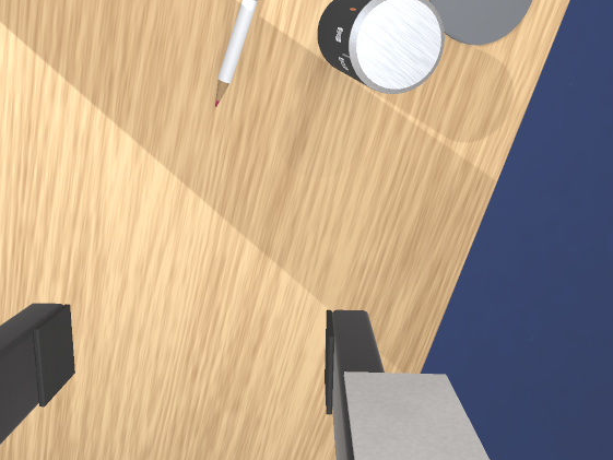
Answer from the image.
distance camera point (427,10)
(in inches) The depth is 14.0 inches.
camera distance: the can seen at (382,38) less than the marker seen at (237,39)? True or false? true
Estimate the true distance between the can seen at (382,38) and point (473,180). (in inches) Looks like 9.2 inches.
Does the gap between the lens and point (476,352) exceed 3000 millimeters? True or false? false
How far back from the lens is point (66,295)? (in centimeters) About 52.1 centimeters.
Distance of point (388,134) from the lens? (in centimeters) It's about 51.2 centimeters away.
